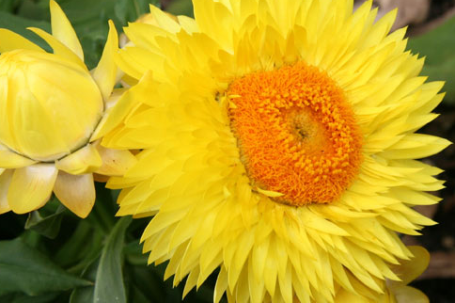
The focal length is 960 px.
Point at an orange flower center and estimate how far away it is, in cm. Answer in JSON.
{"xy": [294, 133], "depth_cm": 16.7}
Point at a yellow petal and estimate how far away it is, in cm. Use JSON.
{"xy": [107, 64], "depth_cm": 16.1}
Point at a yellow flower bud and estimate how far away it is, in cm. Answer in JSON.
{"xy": [42, 103], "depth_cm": 15.2}
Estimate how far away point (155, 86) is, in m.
0.155
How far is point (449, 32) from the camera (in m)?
0.239
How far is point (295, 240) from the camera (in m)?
0.158
